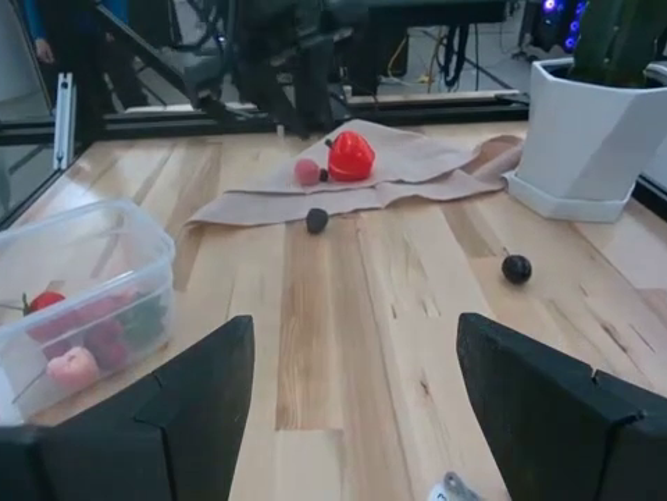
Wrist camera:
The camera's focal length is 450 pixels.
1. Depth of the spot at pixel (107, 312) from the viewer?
0.279 m
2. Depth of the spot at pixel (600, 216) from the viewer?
0.490 m
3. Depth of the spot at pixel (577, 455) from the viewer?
0.066 m
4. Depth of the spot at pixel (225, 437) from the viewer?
0.080 m
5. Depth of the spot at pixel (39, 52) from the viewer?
0.643 m
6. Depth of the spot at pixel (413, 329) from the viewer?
0.365 m
